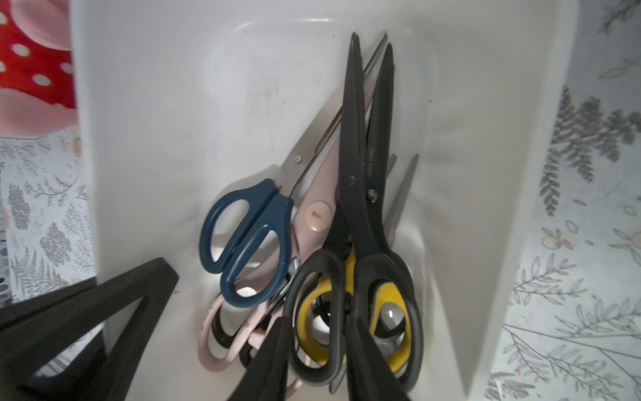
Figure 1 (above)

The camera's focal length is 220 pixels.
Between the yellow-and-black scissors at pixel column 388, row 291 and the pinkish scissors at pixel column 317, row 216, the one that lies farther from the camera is the pinkish scissors.
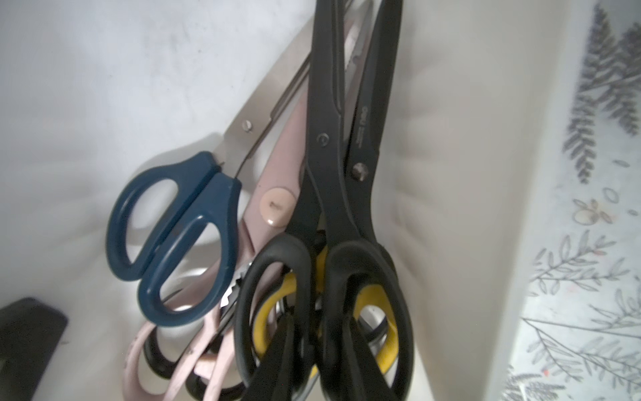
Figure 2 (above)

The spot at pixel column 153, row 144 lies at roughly 13.4 cm from the camera.
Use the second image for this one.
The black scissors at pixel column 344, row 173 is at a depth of 10.0 cm.
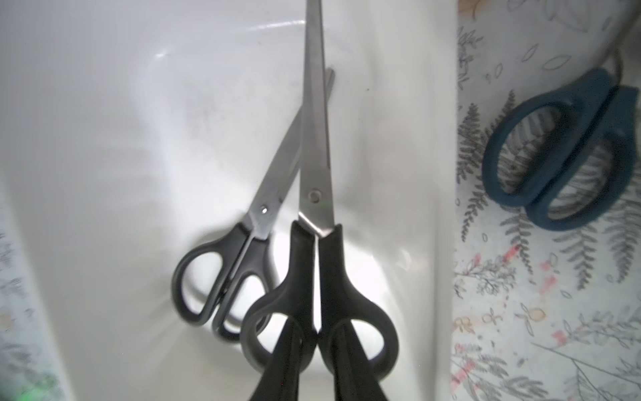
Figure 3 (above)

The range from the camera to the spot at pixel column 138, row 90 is 13.9 cm.
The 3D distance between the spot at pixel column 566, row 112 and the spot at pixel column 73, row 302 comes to 25.4 cm.
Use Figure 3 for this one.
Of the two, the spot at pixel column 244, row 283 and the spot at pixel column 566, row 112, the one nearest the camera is the spot at pixel column 566, row 112.
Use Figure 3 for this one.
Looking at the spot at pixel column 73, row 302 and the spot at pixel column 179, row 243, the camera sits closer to the spot at pixel column 73, row 302.
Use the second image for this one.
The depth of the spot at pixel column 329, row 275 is 8.9 cm.
